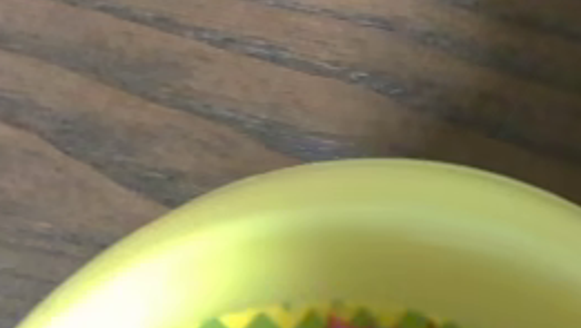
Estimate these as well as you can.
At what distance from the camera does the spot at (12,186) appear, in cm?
14.5cm.
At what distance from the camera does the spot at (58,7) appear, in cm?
15.4cm.
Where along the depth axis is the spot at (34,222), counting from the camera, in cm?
14.3cm.
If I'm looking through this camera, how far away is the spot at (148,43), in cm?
14.8cm.
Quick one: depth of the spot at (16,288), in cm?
14.0cm.
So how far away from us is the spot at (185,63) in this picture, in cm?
14.6cm.
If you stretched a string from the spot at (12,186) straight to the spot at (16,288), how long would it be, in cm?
1.9cm.
